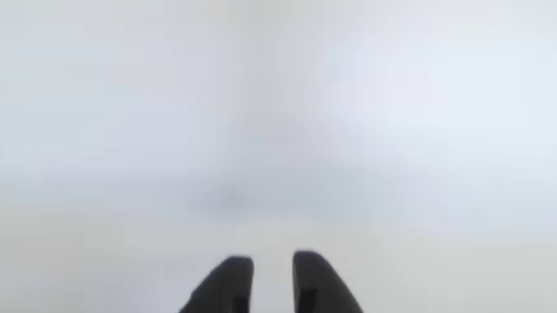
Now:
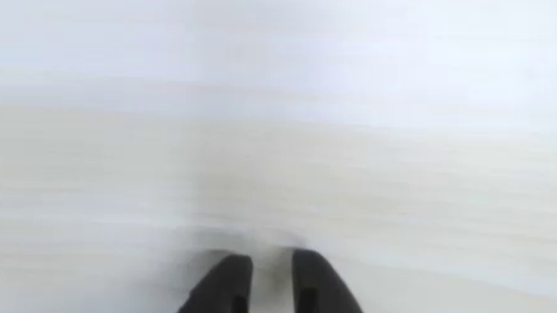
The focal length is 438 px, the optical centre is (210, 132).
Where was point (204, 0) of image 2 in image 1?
[227, 124]
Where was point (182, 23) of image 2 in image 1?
[210, 142]
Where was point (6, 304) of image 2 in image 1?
out of view
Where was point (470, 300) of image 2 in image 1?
out of view
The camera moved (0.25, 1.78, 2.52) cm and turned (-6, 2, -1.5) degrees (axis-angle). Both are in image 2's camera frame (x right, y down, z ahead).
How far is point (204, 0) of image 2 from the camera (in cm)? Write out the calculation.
Same point in image 1: (227, 124)
Lens distortion: small
Corrected for the turn = (227, 124) rotated by (6, -2, 1.5) degrees = (213, 78)
Parallax in y = 78 − 0 = 78 px
Pixels from centre = 78 − 132 = -54 px
Depth = (focal length × move down − pixels from centre × move ahead) ÷ parallax = (438 × 1.78 − (-54) × 2.52) ÷ 78 = (779.64 − (-136.08)) ÷ 78 = 915.72 ÷ 78 = 11.7 cm
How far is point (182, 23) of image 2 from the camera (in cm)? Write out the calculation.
Same point in image 1: (210, 142)
Lens distortion: small
Corrected for the turn = (210, 142) rotated by (6, -2, 1.5) degrees = (195, 96)
Parallax in y = 96 − 23 = 73 px
Pixels from centre = 96 − 132 = -36 px
Depth = (focal length × move down − pixels from centre × move ahead) ÷ parallax = (438 × 1.78 − (-36) × 2.52) ÷ 73 = (779.64 − (-90.72)) ÷ 73 = 870.36 ÷ 73 = 11.9 cm
